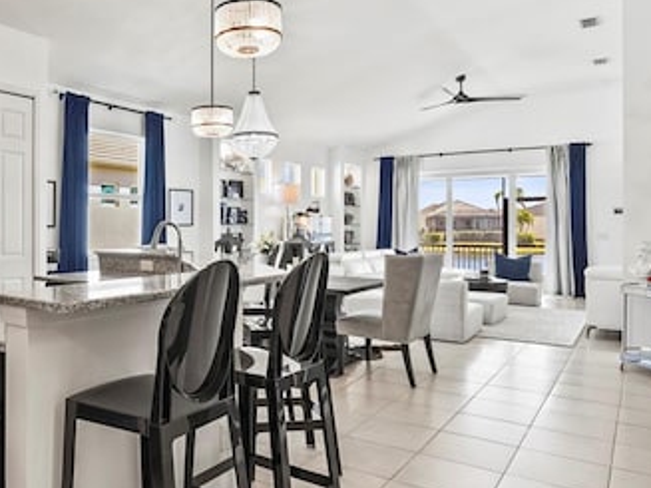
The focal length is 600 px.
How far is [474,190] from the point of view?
11.9m

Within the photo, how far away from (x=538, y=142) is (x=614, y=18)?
445 centimetres

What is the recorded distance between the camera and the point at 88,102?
604cm

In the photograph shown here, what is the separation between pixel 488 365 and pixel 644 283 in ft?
4.29

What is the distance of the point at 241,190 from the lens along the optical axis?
922 centimetres

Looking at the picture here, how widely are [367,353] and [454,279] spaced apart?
1.86 m

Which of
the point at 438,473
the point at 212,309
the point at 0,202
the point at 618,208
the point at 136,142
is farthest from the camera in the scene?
the point at 618,208

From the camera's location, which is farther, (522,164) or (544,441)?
(522,164)

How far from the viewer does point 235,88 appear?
7288mm

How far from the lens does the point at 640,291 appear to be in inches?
204

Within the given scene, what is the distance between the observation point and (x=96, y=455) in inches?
73.8

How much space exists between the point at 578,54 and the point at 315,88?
126 inches

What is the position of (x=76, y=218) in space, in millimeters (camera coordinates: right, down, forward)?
(-2584, -269, 5857)

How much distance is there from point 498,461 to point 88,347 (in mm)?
2338

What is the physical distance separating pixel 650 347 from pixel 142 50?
198 inches

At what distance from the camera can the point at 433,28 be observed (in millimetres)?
6544

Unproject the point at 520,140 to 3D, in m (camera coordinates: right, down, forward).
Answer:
(3.22, -1.81, 11.18)

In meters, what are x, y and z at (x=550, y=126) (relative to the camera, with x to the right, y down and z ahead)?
(3.59, -1.98, 10.89)

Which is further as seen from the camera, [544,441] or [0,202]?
[0,202]

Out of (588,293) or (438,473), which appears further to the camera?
(588,293)

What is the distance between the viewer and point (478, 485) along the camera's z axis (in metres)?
3.03

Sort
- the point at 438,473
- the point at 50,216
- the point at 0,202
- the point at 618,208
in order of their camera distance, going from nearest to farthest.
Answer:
the point at 438,473, the point at 0,202, the point at 50,216, the point at 618,208

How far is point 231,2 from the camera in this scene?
308 centimetres
